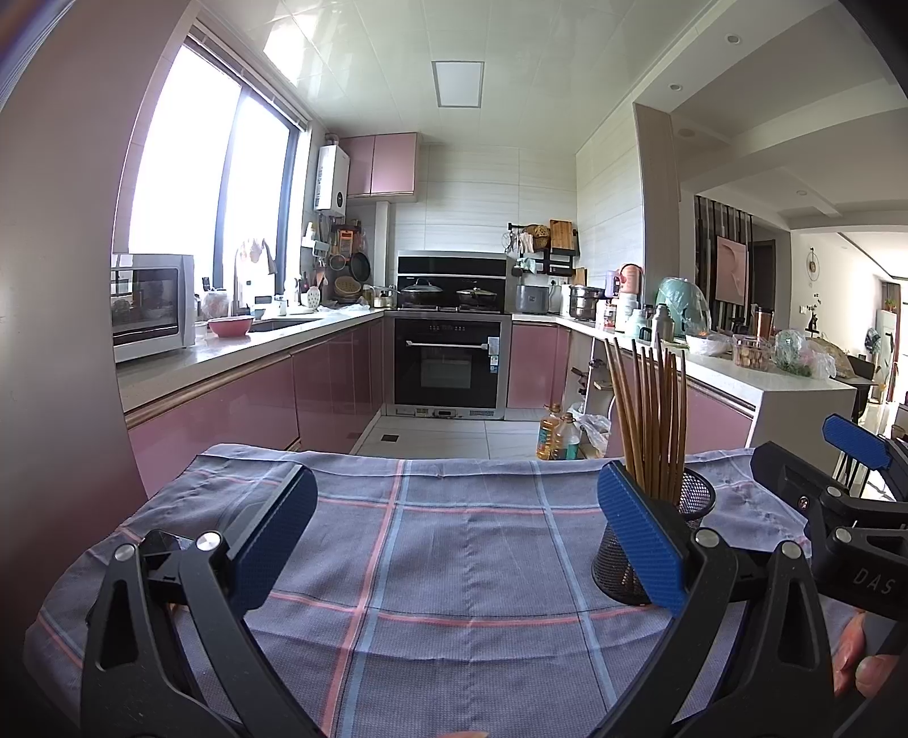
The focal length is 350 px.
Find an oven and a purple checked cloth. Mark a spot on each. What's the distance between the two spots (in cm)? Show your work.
Oven: at (449, 370), depth: about 251.6 cm
Purple checked cloth: at (436, 600), depth: about 22.8 cm
Offset across the image: about 16.5 cm
Depth offset = 251.6 - 22.8 = 228.8 cm
Total distance = sqrt(offset across the image^2 + depth offset^2) = sqrt(16.5^2 + 228.8^2) = 229.4 cm
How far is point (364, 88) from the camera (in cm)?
165.8
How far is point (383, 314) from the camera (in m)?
2.40
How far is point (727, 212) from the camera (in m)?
2.71
